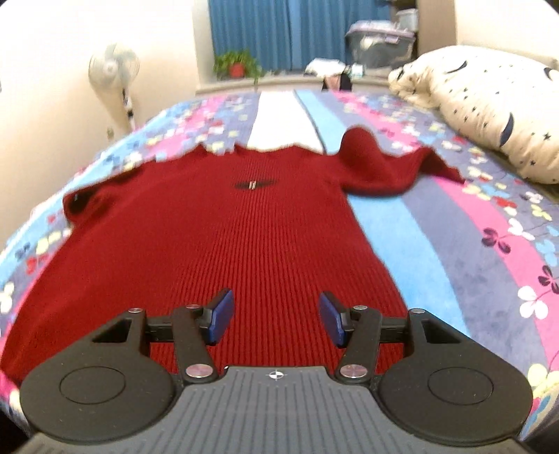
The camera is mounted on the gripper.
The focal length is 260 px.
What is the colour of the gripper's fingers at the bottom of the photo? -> Black
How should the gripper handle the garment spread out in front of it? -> It should pinch the fabric gently at an edge and lift slowly, avoiding catching the patterned bedding beneath.
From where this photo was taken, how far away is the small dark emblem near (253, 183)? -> 0.469 m
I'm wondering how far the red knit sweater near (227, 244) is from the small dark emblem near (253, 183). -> 0.169 m
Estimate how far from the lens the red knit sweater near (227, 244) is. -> 0.337 m
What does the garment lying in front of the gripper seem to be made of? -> It seems to be made of a soft knitted fabric.
